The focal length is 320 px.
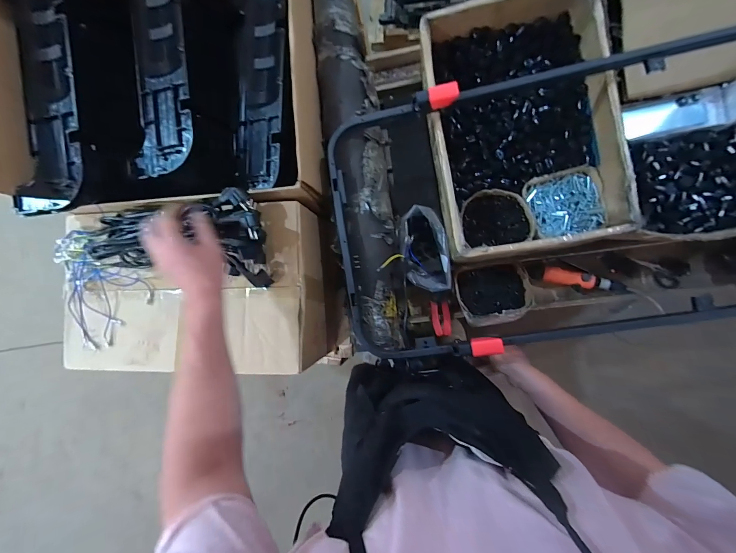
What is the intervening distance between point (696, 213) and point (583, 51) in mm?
456

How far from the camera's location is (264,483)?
1500 mm

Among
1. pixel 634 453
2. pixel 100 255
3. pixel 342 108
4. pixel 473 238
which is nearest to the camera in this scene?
pixel 634 453

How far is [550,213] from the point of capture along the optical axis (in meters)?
0.754

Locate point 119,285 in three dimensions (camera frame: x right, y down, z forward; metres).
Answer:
(-0.541, 0.019, 0.702)

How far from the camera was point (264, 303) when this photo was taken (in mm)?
650

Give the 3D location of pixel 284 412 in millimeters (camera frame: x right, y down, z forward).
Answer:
(-407, 662, 1569)

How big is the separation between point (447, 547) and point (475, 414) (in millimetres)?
178

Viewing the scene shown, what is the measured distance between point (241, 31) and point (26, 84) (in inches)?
16.96

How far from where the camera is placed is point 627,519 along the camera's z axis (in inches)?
10.34

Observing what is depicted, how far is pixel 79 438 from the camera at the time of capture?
185.4cm

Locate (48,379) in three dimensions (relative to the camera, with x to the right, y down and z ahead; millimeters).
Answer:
(-1836, 591, 1854)

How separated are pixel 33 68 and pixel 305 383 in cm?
138.2

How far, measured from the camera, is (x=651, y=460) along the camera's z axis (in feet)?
1.409

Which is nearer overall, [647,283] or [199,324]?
[199,324]

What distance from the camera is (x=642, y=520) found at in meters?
0.270

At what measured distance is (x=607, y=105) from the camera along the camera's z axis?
670 millimetres

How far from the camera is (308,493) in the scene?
147.6 cm

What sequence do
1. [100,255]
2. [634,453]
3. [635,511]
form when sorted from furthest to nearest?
[100,255], [634,453], [635,511]

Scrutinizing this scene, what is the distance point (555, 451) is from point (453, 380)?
0.750 feet

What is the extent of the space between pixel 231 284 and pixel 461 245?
478 millimetres

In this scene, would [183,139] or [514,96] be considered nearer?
[183,139]

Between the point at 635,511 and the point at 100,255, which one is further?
the point at 100,255
